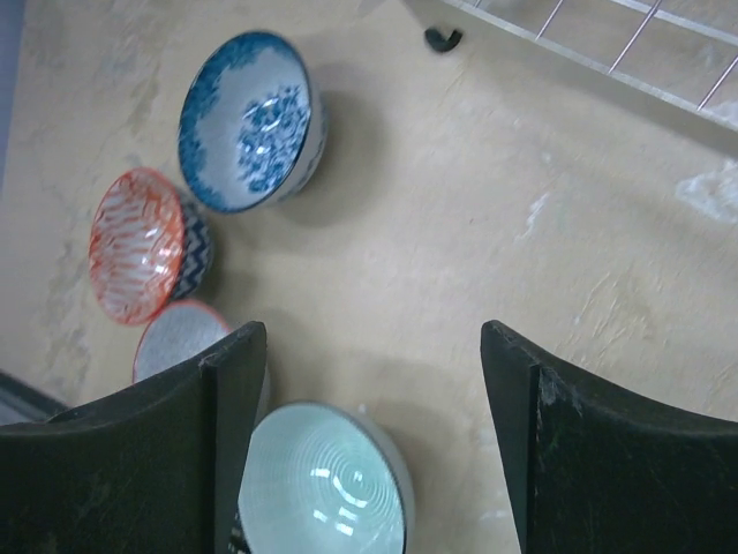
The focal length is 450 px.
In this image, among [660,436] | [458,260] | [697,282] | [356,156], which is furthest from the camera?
[356,156]

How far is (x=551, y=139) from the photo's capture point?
247 millimetres

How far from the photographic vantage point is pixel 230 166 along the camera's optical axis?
0.331 meters

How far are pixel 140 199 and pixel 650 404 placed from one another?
1.286 ft

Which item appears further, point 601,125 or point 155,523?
point 601,125

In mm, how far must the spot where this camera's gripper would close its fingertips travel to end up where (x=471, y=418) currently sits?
140

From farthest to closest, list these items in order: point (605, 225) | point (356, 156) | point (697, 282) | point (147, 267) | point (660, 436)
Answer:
point (147, 267)
point (356, 156)
point (605, 225)
point (697, 282)
point (660, 436)

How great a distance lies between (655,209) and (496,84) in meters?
0.113

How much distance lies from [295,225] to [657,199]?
22.9cm

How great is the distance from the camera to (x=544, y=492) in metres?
0.094

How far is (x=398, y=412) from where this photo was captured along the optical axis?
11.24 inches

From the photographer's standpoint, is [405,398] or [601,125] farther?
[405,398]

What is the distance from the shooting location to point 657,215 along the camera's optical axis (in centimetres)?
22.1

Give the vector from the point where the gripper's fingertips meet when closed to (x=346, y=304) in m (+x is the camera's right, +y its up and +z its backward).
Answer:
(-0.019, 0.001, -0.160)

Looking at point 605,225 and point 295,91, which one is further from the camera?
point 295,91

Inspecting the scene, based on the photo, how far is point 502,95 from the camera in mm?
263

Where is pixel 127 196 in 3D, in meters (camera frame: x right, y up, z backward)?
(-0.204, 0.071, -0.368)

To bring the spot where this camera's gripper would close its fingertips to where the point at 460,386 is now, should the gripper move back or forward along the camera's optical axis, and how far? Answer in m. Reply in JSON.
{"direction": "forward", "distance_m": 0.117}

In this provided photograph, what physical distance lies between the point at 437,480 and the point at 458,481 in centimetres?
1.3

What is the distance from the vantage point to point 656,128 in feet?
0.730

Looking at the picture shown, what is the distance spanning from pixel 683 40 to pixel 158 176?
0.352m

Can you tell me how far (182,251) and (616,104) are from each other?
27.7 cm

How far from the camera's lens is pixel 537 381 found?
0.319 feet

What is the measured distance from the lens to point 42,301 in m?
0.521

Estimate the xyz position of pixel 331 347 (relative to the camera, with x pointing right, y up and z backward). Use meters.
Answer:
(-0.031, -0.045, -0.313)

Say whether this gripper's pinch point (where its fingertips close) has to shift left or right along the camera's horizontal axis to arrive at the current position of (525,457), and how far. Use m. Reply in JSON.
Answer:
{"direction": "right", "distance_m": 0.036}

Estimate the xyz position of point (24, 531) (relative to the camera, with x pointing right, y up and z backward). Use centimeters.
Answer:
(-4.1, -2.9, -5.2)
